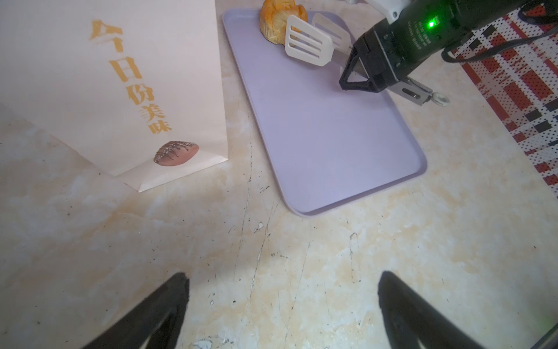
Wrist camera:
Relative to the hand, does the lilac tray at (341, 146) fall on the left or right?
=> right
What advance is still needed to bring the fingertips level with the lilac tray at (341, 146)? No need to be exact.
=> 9 inches
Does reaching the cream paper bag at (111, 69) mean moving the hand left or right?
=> left
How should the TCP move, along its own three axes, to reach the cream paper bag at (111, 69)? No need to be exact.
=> left: 4 inches, up: 3 inches, forward: 2 inches
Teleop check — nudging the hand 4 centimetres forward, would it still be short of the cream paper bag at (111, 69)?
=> yes
